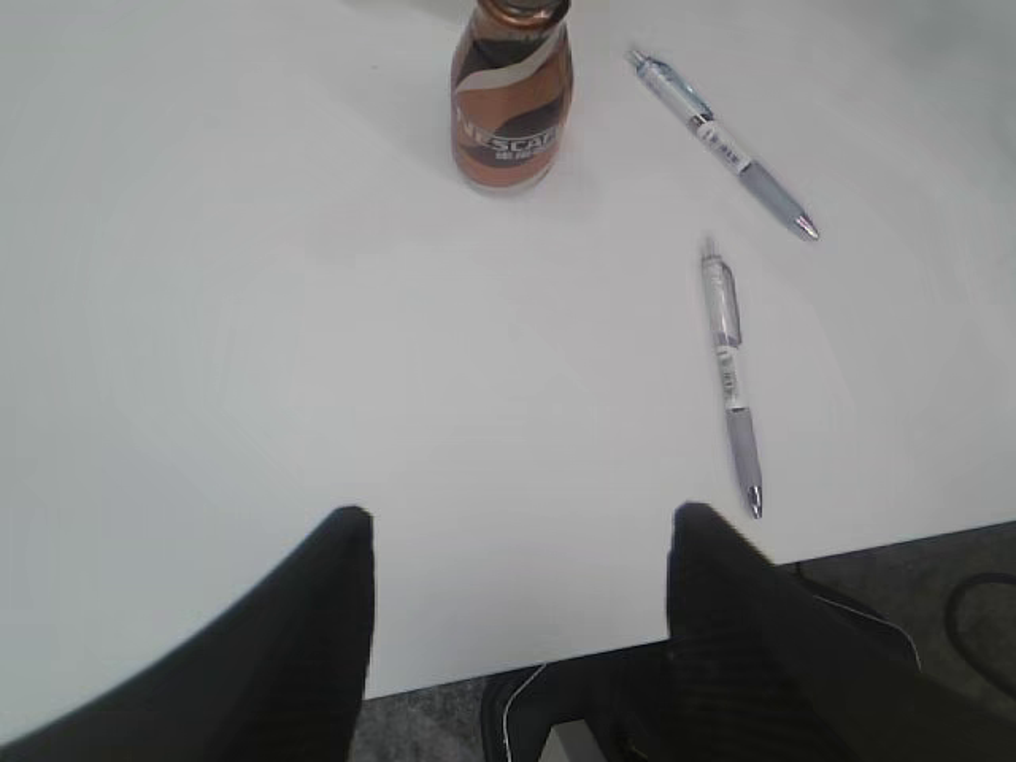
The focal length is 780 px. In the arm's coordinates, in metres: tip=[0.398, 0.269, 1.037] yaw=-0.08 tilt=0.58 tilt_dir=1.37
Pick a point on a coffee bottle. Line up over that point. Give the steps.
Coffee bottle: pixel (513, 56)
Spot straight below the gripper: (471, 533)
Gap right in the picture ~ 0.010 m
Gap up in the picture ~ 0.188 m
Picture right, in the arm's axes = (cos(yaw), sin(yaw)) = (cos(-0.08), sin(-0.08)) = (0.997, -0.080)
Picture up, in the arm's axes = (-sin(yaw), cos(yaw)) = (0.080, 0.997)
Move = gap right * picture right + gap up * picture up = 0.010 * (0.997, -0.080) + 0.188 * (0.080, 0.997) = (0.025, 0.187) m
Goal = tip + move = (0.398, 0.269) + (0.025, 0.187) = (0.423, 0.456) m
Length of the move = sqrt(0.025**2 + 0.187**2) = 0.189 m
Already lined up (within 0.02 m)? 0.189 >= 0.02, so no
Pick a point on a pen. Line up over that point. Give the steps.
Pen: pixel (678, 96)
Spot straight below the gripper: (471, 533)
Gap right in the picture ~ 0.111 m
Gap up in the picture ~ 0.242 m
Picture right, in the arm's axes = (cos(yaw), sin(yaw)) = (cos(-0.08), sin(-0.08)) = (0.997, -0.080)
Picture up, in the arm's axes = (-sin(yaw), cos(yaw)) = (0.080, 0.997)
Move = gap right * picture right + gap up * picture up = 0.111 * (0.997, -0.080) + 0.242 * (0.080, 0.997) = (0.130, 0.232) m
Goal = tip + move = (0.398, 0.269) + (0.130, 0.232) = (0.528, 0.501) m
Length of the move = sqrt(0.130**2 + 0.232**2) = 0.266 m
Already lined up (within 0.02 m)? 0.266 >= 0.02, so no
